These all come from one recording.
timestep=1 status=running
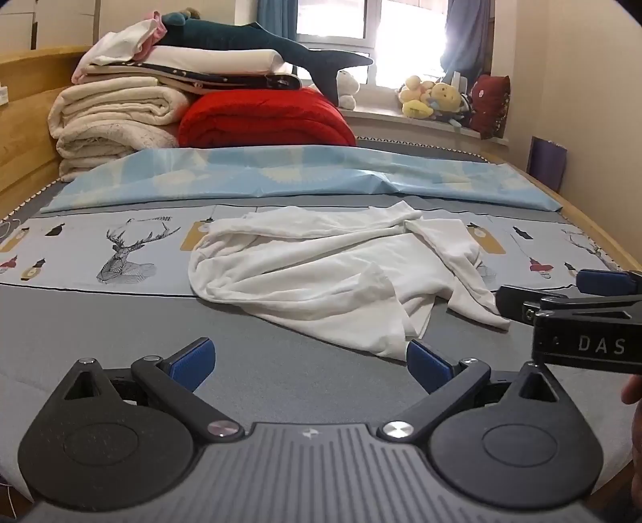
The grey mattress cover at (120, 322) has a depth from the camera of 370 mm.
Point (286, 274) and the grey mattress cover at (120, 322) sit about 263 mm from each other.
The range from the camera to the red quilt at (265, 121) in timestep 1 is 835 mm.
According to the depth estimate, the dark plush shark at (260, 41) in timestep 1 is 870 mm from the camera.
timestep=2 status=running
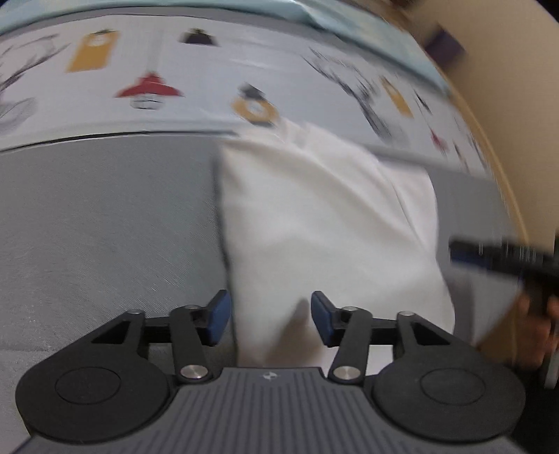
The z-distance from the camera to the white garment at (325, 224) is 217 mm.
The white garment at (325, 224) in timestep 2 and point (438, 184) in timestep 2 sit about 377 mm from each other.
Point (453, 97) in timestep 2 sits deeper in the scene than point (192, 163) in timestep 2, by 545 mm.
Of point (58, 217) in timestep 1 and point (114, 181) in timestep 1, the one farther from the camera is point (114, 181) in timestep 1.
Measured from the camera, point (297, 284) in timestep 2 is 195 mm away.
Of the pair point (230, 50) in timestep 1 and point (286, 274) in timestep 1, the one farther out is point (230, 50) in timestep 1.
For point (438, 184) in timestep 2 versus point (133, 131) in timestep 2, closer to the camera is point (133, 131) in timestep 2.
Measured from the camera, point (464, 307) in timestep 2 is 348 mm away.
